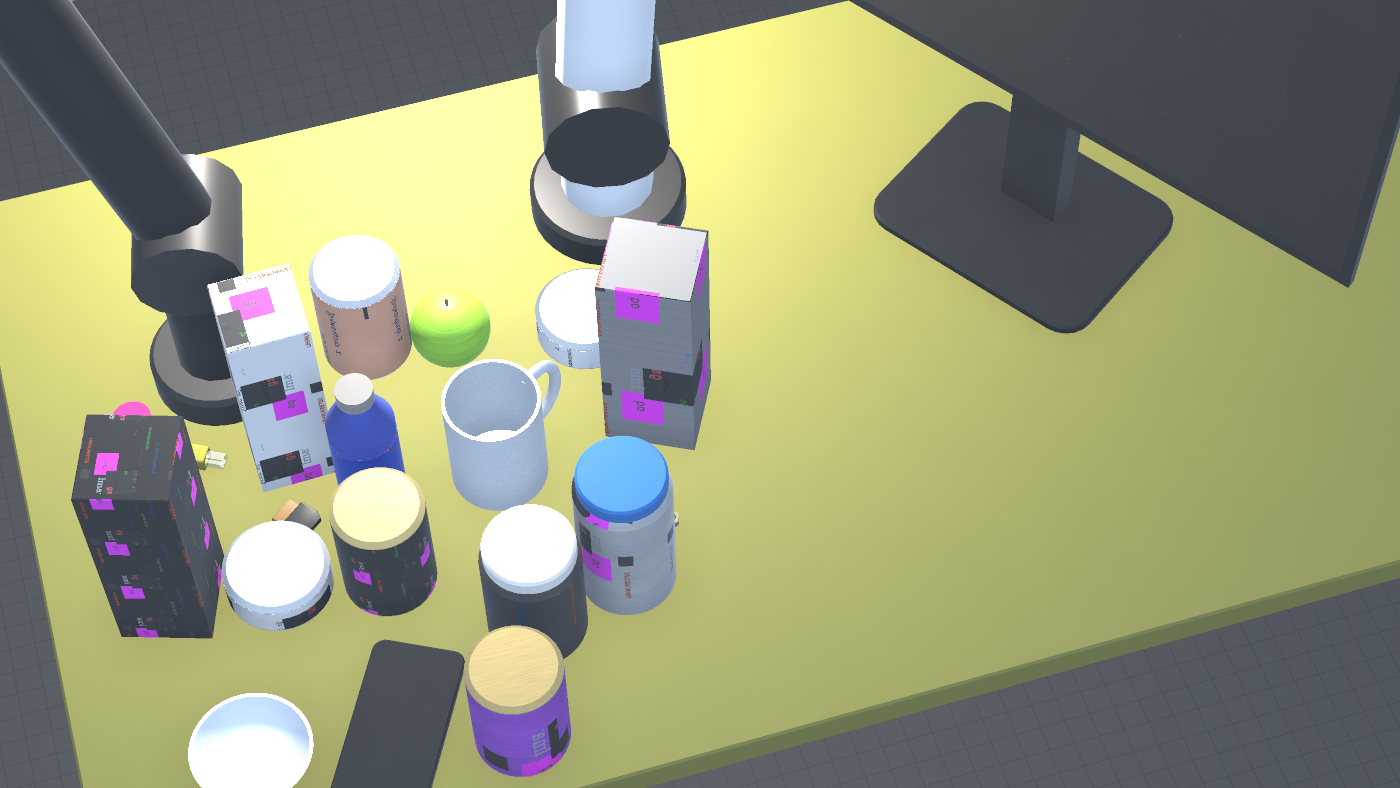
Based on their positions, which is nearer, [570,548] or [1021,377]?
[570,548]

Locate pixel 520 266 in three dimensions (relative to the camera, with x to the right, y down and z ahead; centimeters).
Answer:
(-15.4, -10.9, 241.4)

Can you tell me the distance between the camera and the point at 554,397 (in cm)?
229.2

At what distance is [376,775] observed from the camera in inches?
84.00

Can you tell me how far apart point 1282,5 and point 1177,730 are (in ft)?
3.87

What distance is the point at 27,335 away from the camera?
237.9 centimetres

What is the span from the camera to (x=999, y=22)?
7.423ft

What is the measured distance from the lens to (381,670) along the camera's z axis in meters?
2.18

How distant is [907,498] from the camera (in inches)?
89.63

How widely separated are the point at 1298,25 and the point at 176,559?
36.04 inches

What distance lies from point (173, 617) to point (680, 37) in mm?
1576

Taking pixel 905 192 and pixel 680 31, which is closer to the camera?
pixel 905 192

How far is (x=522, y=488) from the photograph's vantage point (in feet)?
7.41

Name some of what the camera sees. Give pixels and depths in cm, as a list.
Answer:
- box (274,375): 216.6 cm

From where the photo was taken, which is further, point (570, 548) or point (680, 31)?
point (680, 31)

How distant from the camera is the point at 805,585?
2.23 meters

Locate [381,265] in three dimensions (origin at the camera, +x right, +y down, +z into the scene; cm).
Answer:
(-25.8, -10.4, 227.8)

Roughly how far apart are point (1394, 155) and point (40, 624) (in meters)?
1.55
